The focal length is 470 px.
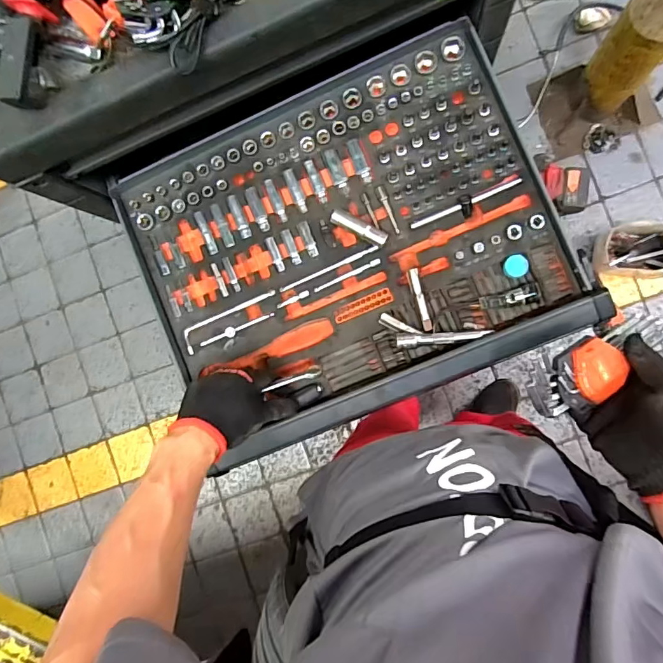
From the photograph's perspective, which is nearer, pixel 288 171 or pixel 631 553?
pixel 631 553

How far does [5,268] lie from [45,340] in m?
0.291

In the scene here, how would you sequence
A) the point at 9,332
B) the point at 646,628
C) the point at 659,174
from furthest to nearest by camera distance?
the point at 9,332 → the point at 659,174 → the point at 646,628

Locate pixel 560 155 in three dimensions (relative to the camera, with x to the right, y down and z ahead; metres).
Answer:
(0.682, -0.523, 1.343)

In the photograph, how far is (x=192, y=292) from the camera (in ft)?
2.194

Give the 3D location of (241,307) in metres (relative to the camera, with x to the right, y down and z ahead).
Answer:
(-0.126, -0.034, 0.660)

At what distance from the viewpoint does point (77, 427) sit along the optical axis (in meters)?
1.613

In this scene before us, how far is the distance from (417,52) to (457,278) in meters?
0.303

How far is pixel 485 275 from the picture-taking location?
0.608 metres

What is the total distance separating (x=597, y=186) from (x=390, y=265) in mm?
1049

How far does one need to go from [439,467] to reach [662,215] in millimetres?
1273

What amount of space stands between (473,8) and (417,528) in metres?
0.629

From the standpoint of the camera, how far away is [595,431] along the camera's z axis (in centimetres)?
46.9

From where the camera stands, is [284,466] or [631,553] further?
[284,466]

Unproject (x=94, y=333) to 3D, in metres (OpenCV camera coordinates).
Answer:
(-0.791, 0.003, 1.590)

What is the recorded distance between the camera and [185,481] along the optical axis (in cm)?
46.8

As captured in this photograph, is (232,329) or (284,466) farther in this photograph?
(284,466)

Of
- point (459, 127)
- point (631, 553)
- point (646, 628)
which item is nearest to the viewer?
point (646, 628)

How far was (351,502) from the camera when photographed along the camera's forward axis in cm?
46.4

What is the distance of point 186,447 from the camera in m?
0.486

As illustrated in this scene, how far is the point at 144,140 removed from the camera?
588 millimetres

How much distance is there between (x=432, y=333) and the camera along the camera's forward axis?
1.982ft

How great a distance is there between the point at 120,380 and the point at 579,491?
4.787ft
